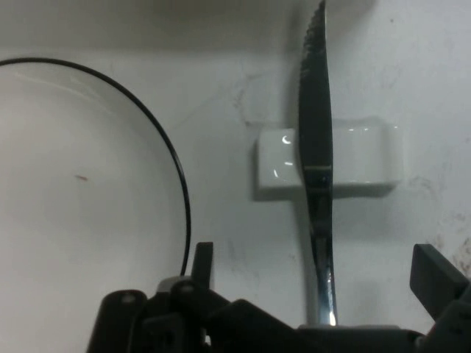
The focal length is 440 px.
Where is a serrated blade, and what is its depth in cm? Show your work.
Position in the image: (314, 130)
Opposite edges: (301, 163), (332, 163)
Size in pixels = 332 - 301 = 31 px
Actual size: about 1.5 cm
Distance from the camera = focal length * actual size / size in pixels = 440 * 1.5 / 31 = 21.3 cm
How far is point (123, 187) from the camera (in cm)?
24.5
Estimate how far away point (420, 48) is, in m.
0.241
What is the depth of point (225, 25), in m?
0.254
